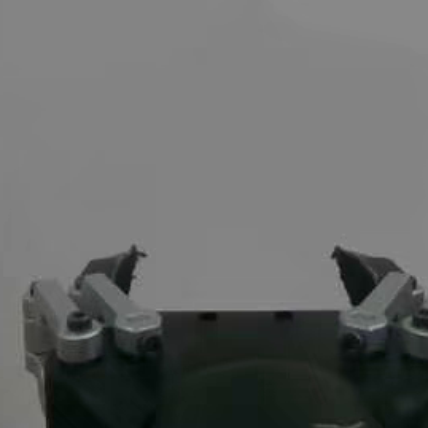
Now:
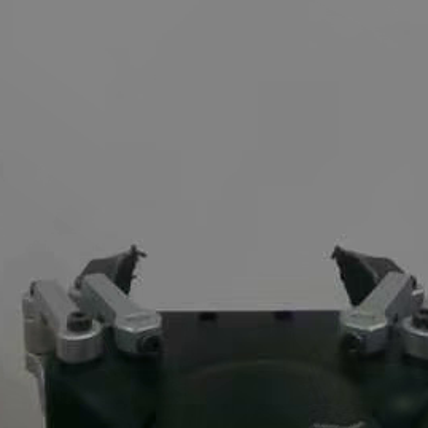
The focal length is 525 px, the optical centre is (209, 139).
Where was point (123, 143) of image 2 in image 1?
[75, 156]
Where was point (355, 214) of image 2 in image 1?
[302, 241]
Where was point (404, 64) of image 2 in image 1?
[358, 97]
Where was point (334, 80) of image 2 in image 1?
[289, 108]
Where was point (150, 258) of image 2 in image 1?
hidden
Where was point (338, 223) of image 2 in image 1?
[284, 250]
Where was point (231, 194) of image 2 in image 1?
[180, 214]
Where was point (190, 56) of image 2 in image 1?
[148, 74]
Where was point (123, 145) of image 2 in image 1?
[75, 158]
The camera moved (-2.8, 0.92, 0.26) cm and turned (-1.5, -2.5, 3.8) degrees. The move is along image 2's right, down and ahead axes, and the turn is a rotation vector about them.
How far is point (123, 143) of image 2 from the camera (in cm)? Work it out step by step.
Match in image 1: (75, 156)
Lens distortion: small
Corrected for the turn = (75, 156) rotated by (1.5, 2.5, -3.8) degrees = (100, 150)
Parallax in x = 100 − 123 = -23 px
Pixels from centre = 100 − 209 = -109 px
Depth = (focal length × move right − pixels from centre × move ahead) ÷ parallax = (525 × (-2.8) − (-109) × 0.26) ÷ (-23) = (-1470 − (-28.34)) ÷ (-23) = -1441.66 ÷ (-23) = 62.7 cm
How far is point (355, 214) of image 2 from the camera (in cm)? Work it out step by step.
Match in image 1: (302, 241)
Lens distortion: small
Corrected for the turn = (302, 241) rotated by (1.5, 2.5, -3.8) degrees = (331, 221)
Parallax in x = 331 − 355 = -24 px
Pixels from centre = 331 − 209 = 122 px
Depth = (focal length × move right − pixels from centre × move ahead) ÷ parallax = (525 × (-2.8) − 122 × 0.26) ÷ (-24) = (-1470 − 31.72) ÷ (-24) = -1501.72 ÷ (-24) = 62.6 cm
